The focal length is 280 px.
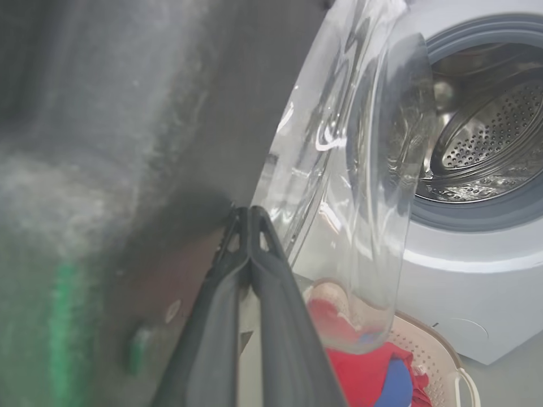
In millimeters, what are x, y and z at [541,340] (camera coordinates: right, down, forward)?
(743, 377, 752)

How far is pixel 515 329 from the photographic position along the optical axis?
0.554 metres

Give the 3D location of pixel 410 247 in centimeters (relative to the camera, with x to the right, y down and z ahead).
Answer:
(27.3, 8.7, 55.3)

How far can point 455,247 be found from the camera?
527mm

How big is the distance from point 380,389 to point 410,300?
0.210 m

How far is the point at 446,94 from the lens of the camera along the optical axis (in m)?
0.724

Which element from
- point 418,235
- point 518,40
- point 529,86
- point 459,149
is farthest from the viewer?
point 459,149

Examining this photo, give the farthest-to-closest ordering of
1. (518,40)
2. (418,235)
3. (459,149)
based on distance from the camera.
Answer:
(459,149), (418,235), (518,40)

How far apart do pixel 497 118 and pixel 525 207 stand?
0.398 meters

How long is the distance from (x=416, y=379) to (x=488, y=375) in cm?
26.1

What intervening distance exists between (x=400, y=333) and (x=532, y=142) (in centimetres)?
59.0

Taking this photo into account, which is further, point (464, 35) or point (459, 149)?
point (459, 149)

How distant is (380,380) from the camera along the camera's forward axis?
0.476 m

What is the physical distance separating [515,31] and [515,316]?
0.509m

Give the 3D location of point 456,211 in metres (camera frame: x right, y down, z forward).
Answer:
(0.336, 0.014, 0.510)

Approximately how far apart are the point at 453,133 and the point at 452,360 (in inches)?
22.78

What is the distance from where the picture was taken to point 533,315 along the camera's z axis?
52.1 cm

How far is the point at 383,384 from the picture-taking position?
0.477 metres

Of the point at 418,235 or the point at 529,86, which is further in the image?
the point at 529,86

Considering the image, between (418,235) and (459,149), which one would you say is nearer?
(418,235)

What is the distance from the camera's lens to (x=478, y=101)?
0.714 meters

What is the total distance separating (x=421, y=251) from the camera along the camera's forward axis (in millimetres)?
553

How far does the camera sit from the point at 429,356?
0.543m
